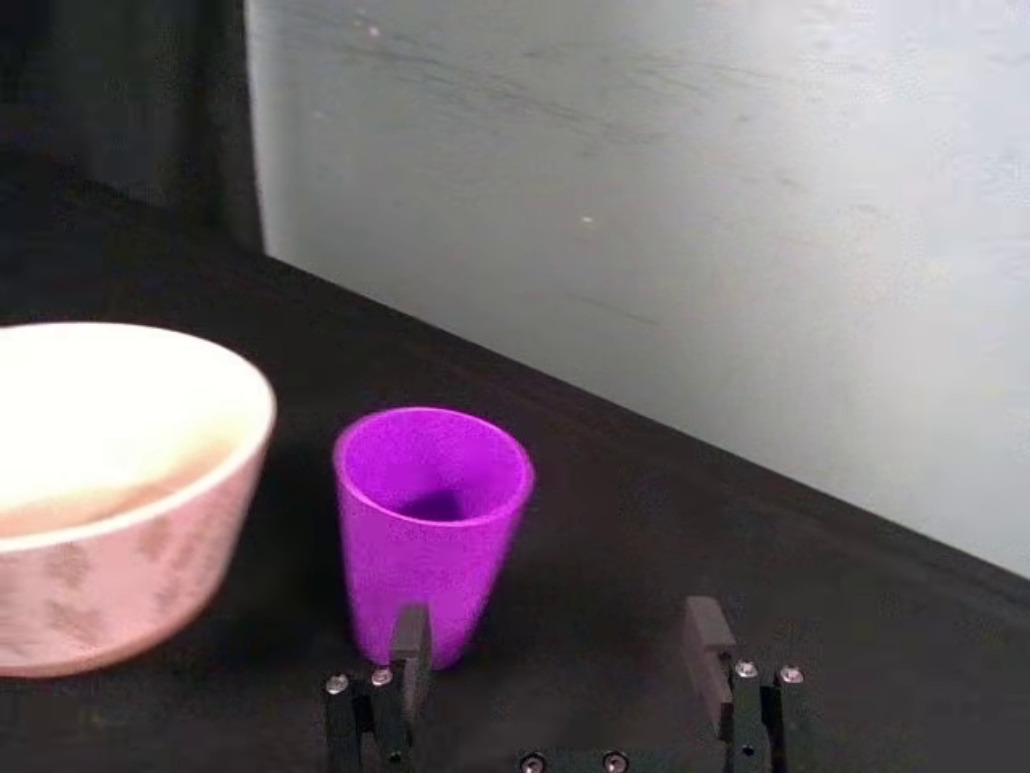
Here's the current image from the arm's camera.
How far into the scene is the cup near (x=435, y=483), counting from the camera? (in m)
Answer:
0.251 metres.
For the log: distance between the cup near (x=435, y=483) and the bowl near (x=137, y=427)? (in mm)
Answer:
135 millimetres.
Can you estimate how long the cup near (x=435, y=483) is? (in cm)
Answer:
9.9 centimetres.
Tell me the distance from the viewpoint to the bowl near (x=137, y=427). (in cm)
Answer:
27.2 centimetres.
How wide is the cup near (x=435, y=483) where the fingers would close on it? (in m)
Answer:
0.057 metres.
